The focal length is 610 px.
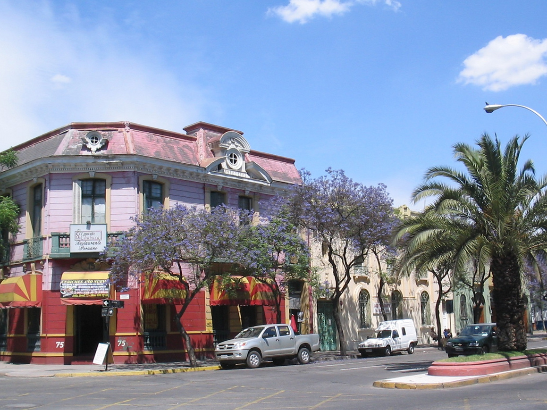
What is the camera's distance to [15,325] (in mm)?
28129

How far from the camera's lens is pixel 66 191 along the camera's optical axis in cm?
2746

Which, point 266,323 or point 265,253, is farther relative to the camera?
point 266,323

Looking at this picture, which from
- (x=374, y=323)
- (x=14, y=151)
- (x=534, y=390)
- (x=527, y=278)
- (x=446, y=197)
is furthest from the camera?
(x=374, y=323)

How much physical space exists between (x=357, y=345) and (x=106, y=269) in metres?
17.3

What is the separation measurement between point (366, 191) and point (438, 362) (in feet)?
42.2

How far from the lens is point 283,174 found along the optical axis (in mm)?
35072

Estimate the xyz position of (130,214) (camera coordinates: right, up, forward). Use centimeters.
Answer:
(-640, -45, 2742)

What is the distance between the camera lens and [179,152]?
99.1ft

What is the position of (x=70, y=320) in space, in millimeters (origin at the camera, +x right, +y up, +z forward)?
(-8831, -5005, 26632)

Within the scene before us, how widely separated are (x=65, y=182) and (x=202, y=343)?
31.8ft

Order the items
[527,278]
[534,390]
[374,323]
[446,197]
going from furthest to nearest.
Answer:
1. [374,323]
2. [527,278]
3. [446,197]
4. [534,390]

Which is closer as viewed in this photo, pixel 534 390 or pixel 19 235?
pixel 534 390

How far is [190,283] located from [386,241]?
9.79 m

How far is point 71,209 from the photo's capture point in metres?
27.3

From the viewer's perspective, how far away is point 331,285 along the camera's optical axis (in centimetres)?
3664

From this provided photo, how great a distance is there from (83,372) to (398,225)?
12448mm

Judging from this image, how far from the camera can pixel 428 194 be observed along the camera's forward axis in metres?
20.1

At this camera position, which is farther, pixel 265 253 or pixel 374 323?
pixel 374 323

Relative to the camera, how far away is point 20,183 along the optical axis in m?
29.4

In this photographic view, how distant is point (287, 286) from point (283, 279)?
0.55m

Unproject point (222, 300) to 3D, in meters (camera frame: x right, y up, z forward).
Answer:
(-2.44, -4.56, 29.02)

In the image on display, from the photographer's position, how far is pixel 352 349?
119ft
